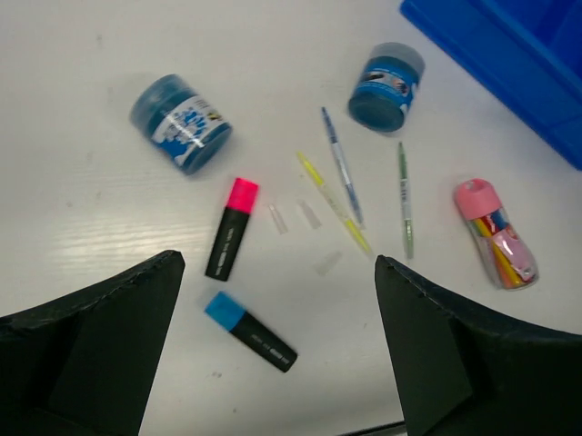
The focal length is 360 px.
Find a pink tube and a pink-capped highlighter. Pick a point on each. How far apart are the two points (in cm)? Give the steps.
Pink tube: at (496, 234), depth ~ 40.0 cm
Pink-capped highlighter: at (232, 228), depth ~ 35.4 cm
Gap across the image ~ 28.9 cm
Depth gap = 40.0 - 35.4 = 4.6 cm
Total distance = sqrt(gap across the image**2 + depth gap**2) = sqrt(28.9**2 + 4.6**2) = 29.3 cm
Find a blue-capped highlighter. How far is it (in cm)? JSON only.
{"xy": [247, 331], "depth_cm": 34.8}
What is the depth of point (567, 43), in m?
0.49
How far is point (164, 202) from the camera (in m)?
0.36
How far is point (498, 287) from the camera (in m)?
0.43
